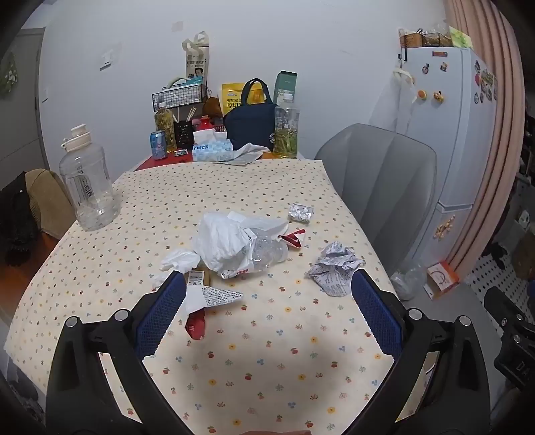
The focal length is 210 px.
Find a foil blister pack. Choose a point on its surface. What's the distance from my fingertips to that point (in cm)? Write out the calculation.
Where the fingertips would meet: at (266, 268), depth ≈ 13.1 cm
Foil blister pack: at (301, 212), depth ≈ 37.6 cm
Forward = object depth - fingertip depth = 37.6 - 13.1 = 24.5 cm
Right of the fingertips ≈ 6.3 cm
Down from the fingertips ≈ -3.7 cm
Straight-line distance = √(forward² + right² + down²) = √(24.5² + 6.3² + (-3.7)²) = 25.6 cm
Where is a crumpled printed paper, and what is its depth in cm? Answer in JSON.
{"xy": [336, 268], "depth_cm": 24.1}
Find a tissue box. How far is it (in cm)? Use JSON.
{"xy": [212, 151], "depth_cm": 64.2}
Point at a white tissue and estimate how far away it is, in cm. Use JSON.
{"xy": [179, 259], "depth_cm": 26.3}
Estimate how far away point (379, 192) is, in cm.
64.1
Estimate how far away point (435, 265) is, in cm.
104.4
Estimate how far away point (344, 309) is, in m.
0.228
